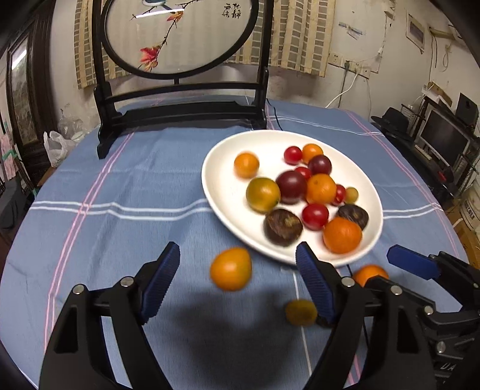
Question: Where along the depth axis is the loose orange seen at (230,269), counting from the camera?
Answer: Approximately 0.143 meters.

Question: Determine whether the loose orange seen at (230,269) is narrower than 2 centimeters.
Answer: Nope.

